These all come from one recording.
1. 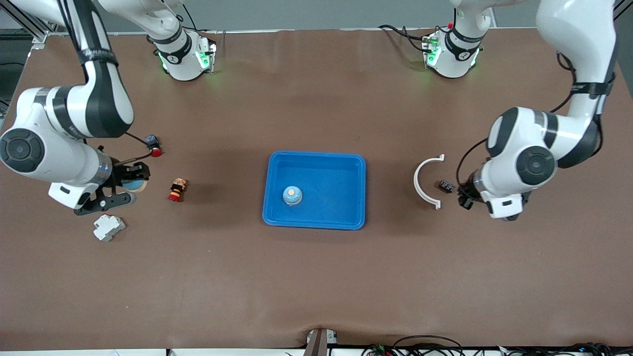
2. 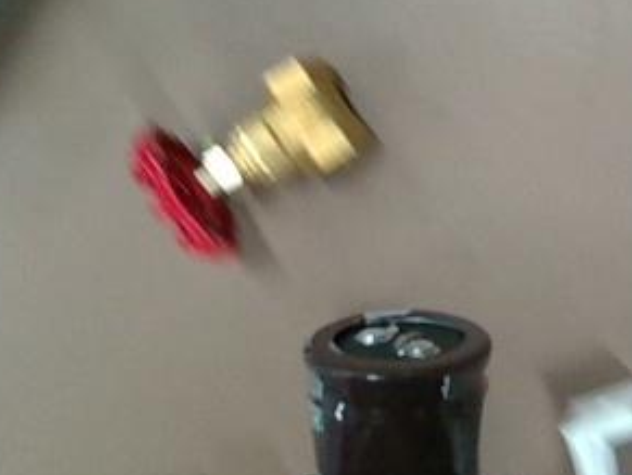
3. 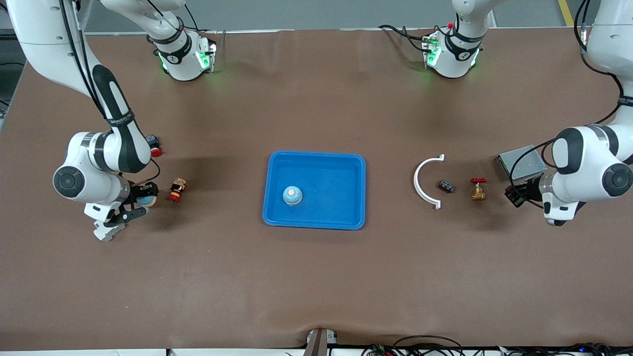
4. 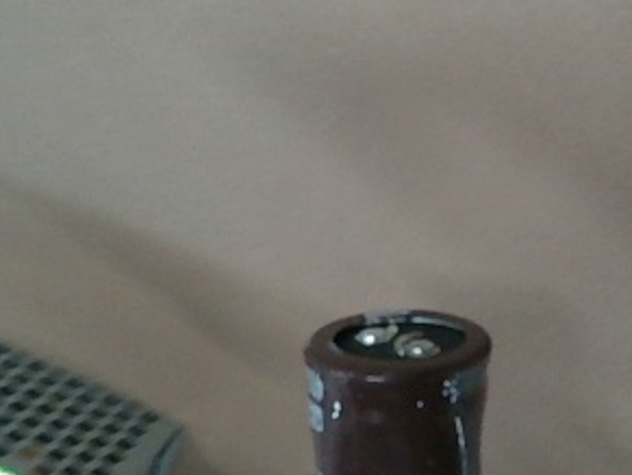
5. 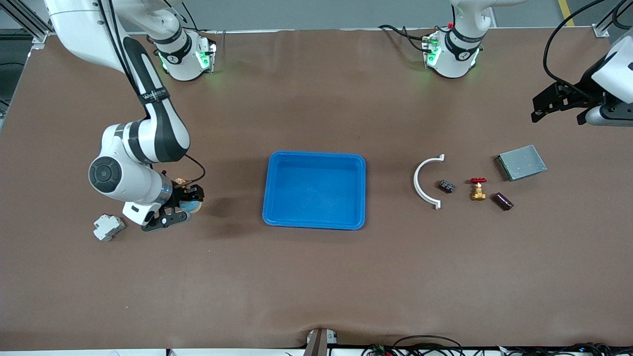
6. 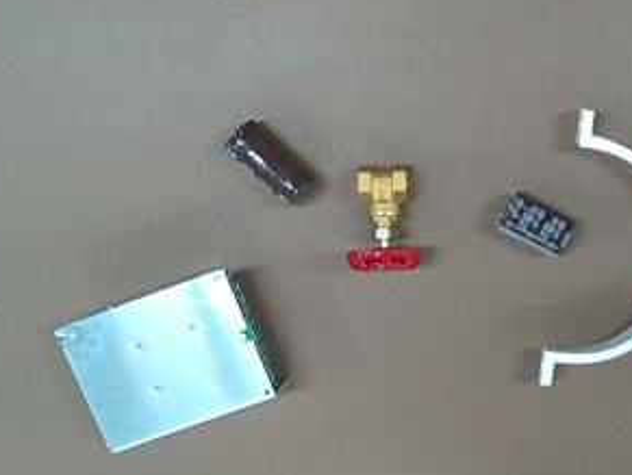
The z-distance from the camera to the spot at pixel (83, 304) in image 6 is 66 cm.
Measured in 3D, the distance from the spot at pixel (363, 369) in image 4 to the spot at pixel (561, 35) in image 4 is 9 cm.
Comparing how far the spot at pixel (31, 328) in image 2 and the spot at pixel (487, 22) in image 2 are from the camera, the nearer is the spot at pixel (487, 22) in image 2.
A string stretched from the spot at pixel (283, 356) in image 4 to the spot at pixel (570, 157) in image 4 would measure 9 cm.
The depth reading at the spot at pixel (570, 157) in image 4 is 18 cm.
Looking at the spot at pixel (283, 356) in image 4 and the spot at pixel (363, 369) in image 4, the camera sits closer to the spot at pixel (363, 369) in image 4.
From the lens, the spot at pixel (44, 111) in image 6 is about 64 cm away.
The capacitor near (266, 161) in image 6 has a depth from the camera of 59 cm.
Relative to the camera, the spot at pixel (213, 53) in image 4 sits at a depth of 19 cm.
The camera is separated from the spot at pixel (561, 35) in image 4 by 17 cm.
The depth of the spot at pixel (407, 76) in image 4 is 18 cm.
